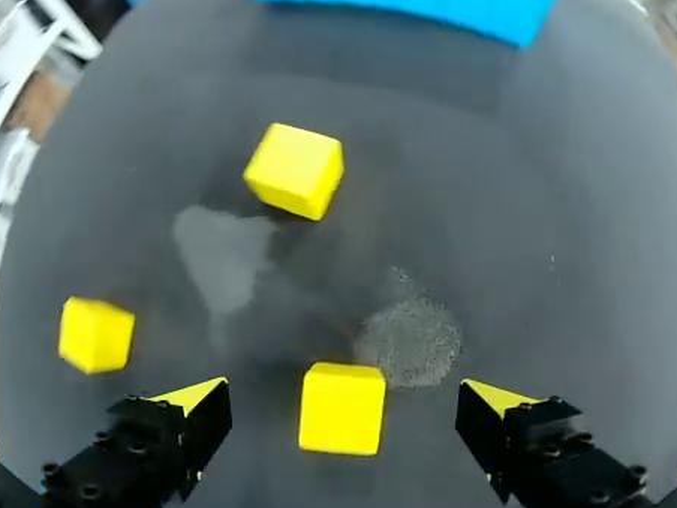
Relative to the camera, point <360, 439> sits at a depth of 10.5 centimetres.
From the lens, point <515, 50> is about 17.7 centimetres away.
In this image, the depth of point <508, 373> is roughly 13.3 centimetres.
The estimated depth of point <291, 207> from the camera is 14.6 centimetres.
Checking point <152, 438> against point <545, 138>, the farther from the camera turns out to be point <545, 138>.
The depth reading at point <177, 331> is 14.6 centimetres.
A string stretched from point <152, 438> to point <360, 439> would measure 7.5 centimetres.
